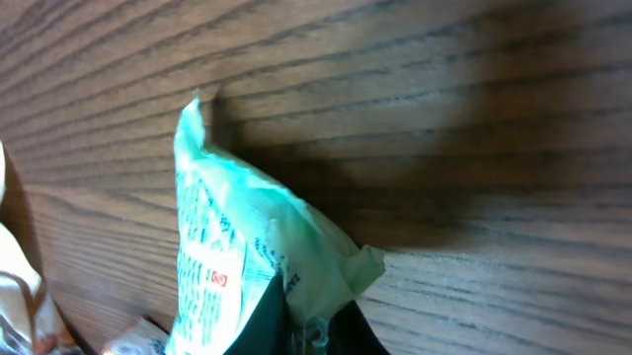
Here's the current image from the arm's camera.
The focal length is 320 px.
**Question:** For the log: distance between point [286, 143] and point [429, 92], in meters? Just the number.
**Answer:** 0.045

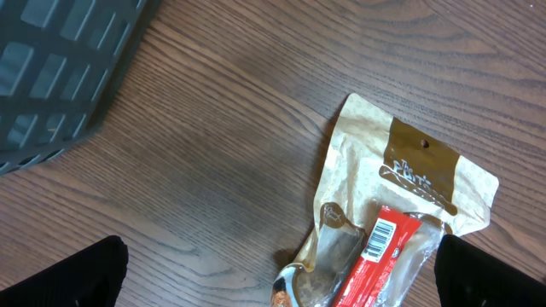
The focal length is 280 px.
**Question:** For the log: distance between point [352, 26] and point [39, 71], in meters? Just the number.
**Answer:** 0.220

